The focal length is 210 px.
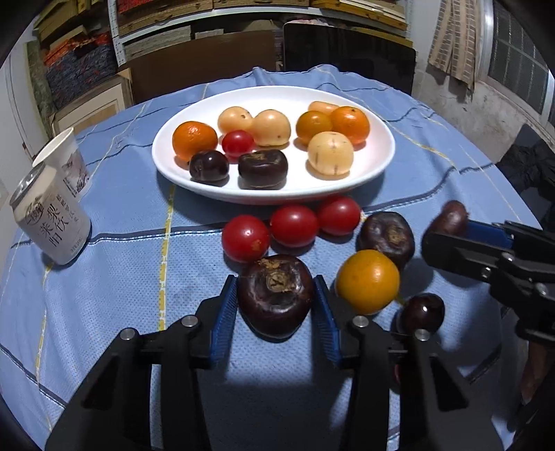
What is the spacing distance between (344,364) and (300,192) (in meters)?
0.095

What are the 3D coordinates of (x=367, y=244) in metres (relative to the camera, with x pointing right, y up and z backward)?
(0.060, -0.010, -0.128)

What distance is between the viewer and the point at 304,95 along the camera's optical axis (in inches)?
10.68

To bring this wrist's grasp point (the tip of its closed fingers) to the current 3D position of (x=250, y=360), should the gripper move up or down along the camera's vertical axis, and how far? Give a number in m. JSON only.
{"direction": "down", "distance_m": 0.039}

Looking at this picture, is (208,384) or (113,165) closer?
(208,384)

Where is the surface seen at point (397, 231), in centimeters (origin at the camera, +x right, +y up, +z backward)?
(8.1, -0.2, -12.4)

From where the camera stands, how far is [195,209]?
0.167 m

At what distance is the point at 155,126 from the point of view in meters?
0.292

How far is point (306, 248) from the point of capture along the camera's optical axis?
145mm

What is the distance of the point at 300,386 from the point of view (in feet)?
0.301

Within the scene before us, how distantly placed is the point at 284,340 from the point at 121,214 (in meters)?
0.183

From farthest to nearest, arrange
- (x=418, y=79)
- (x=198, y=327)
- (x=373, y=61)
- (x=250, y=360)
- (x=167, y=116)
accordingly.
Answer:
1. (x=373, y=61)
2. (x=418, y=79)
3. (x=167, y=116)
4. (x=250, y=360)
5. (x=198, y=327)

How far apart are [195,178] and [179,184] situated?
1.16 inches

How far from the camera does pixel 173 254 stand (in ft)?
0.467

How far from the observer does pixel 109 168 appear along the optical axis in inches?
8.67

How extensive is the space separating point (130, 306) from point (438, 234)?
0.193m

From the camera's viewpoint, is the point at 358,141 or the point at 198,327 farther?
the point at 358,141

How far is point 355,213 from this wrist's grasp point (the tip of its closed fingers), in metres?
0.070

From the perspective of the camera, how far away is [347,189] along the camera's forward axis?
13.5 cm

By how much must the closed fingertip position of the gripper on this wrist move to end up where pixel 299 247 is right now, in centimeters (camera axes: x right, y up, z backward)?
(1.7, 2.2, -1.4)

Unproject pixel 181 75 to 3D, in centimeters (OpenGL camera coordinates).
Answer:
(-50.2, 83.0, -85.3)

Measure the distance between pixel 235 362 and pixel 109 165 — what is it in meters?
0.298

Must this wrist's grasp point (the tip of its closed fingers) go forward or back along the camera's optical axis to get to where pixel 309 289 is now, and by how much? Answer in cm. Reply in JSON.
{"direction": "back", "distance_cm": 2.3}

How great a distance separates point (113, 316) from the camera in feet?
0.364

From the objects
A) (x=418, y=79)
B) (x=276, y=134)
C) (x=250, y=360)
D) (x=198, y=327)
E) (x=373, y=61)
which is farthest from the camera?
(x=373, y=61)

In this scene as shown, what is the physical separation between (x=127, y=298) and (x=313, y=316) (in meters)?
0.128

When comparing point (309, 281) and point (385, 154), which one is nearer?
point (309, 281)
